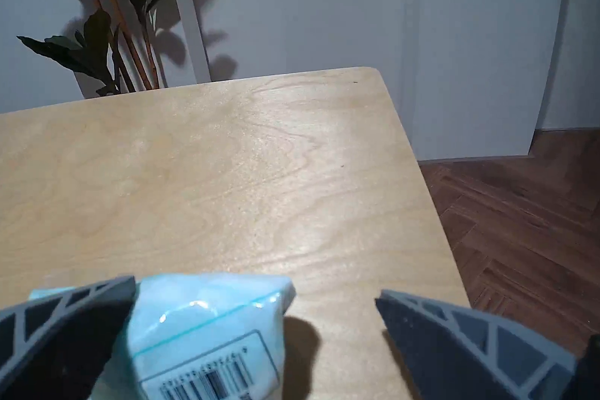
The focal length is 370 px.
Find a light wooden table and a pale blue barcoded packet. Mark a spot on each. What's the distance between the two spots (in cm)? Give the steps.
Light wooden table: pixel (145, 170), depth ≈ 25.6 cm
Pale blue barcoded packet: pixel (202, 359), depth ≈ 9.6 cm
Gap in the image plane ≈ 8.7 cm
Depth gap = 25.6 − 9.6 = 16.0 cm
Straight-line distance = √(gap in the image plane² + depth gap²) = √(8.7² + 16.0²) = 18.2 cm
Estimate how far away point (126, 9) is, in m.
1.188
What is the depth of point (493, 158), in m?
1.384
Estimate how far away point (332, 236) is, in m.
0.180
